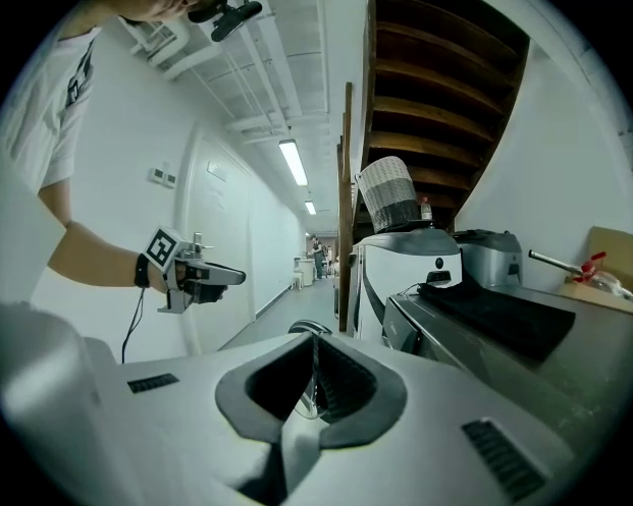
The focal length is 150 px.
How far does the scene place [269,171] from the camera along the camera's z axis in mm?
2556

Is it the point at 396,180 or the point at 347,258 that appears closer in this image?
the point at 396,180

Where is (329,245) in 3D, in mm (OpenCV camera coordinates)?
(368, -197, 4251)

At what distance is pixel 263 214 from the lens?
2.39 meters

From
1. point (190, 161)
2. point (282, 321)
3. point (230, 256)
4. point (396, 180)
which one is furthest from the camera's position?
point (282, 321)

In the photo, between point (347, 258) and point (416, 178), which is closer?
point (416, 178)

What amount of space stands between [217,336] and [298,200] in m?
3.75

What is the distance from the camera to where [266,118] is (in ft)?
4.05

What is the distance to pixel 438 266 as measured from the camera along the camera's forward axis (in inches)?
23.41

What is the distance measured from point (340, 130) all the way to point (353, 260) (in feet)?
5.67

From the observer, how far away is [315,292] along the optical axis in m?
3.52

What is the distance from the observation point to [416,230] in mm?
664

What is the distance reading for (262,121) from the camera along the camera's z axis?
1.28 metres

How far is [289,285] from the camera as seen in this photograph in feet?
12.55

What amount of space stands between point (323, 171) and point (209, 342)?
123.53 inches

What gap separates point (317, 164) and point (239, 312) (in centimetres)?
263.8

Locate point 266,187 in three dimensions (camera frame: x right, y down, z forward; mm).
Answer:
(-860, -1127, 2479)

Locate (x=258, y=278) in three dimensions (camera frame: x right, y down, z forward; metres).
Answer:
(-0.868, 0.379, 2.201)

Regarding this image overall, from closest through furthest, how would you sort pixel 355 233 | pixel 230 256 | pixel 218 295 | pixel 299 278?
pixel 218 295
pixel 230 256
pixel 355 233
pixel 299 278

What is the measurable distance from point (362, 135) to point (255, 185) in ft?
5.53

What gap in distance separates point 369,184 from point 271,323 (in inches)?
78.46

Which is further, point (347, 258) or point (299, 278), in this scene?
point (299, 278)

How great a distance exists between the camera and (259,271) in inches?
88.35
